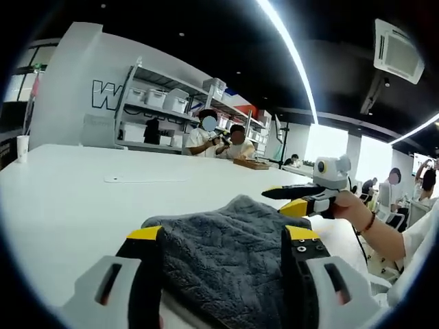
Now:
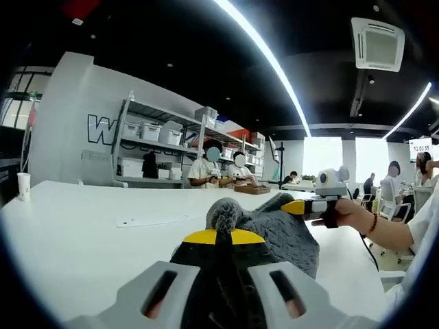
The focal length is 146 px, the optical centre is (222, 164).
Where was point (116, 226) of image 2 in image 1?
[105, 181]
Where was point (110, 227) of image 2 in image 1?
[99, 182]
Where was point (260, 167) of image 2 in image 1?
[263, 145]
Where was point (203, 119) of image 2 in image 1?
[210, 90]
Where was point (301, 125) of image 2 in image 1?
[310, 110]
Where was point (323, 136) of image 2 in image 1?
[330, 126]
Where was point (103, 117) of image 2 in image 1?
[109, 83]
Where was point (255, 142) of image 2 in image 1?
[261, 120]
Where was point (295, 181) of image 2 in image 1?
[295, 164]
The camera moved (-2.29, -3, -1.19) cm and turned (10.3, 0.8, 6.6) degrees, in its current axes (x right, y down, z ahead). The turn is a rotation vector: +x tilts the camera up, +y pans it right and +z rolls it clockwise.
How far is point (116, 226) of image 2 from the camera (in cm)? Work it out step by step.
Same point in image 1: (105, 181)
Lens distortion: too large to triangulate
Depth by eye ≈ 27.7 cm
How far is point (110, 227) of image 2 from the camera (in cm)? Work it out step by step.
Same point in image 1: (99, 182)
Lens distortion: too large to triangulate
Depth by eye ≈ 26.0 cm
